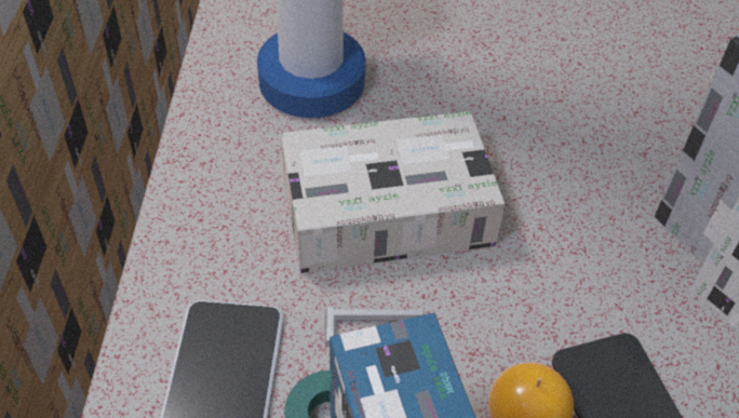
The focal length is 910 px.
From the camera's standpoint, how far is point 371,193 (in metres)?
0.74

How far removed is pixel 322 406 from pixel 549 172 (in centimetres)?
31.5

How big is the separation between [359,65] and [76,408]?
0.60 m

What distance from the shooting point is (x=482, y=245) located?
780 mm

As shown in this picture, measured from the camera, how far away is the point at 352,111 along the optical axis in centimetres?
88.5

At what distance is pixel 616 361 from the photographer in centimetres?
70.7

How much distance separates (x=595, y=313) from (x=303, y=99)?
0.33m

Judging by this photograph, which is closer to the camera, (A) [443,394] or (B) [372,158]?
(A) [443,394]

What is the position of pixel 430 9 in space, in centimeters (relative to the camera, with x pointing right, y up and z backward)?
(6.7, 21.9, -98.9)

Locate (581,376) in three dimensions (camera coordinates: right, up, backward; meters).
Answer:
(0.164, -0.129, -0.698)

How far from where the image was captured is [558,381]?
645mm

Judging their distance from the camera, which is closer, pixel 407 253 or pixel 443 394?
pixel 443 394

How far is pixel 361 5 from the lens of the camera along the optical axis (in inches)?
38.94

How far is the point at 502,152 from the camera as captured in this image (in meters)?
0.86

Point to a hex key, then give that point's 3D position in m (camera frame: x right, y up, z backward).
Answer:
[362,315], at (-0.006, -0.086, -0.728)

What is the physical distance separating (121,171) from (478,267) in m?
0.68

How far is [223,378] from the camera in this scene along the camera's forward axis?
2.259ft
